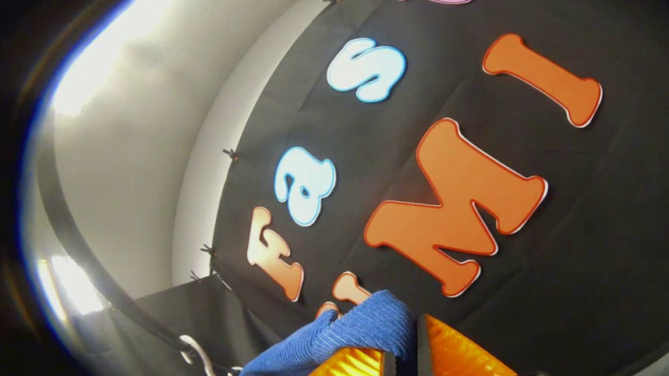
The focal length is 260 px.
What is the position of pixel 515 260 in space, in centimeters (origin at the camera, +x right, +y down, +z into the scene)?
(39.5, 18.2, 42.5)

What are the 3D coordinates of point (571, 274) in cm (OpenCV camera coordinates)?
(52.2, 21.9, 34.0)

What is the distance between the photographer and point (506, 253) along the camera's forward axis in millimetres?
438

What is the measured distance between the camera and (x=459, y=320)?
50.2 cm

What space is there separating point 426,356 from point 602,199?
1.864 ft

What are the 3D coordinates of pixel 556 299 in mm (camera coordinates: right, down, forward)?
(508, 300, 357)

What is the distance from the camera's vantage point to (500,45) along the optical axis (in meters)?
0.41

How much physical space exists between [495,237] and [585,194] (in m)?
0.24

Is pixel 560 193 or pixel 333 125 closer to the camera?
pixel 560 193

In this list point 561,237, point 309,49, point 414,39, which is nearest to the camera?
point 561,237

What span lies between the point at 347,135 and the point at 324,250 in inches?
15.18

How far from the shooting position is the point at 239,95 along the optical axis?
109.5 centimetres

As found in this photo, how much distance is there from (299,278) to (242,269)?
0.35 meters

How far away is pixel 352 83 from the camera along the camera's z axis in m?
0.67

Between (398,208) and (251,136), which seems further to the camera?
(251,136)

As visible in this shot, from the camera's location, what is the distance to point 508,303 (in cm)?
43.0

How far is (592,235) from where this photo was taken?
12.26 inches

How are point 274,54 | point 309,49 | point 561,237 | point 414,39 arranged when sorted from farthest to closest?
point 274,54, point 309,49, point 414,39, point 561,237

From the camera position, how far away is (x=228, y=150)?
43.42 inches

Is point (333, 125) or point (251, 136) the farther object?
point (251, 136)

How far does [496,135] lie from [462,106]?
10.8 cm

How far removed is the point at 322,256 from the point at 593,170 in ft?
2.54

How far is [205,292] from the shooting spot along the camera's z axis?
89.5 centimetres
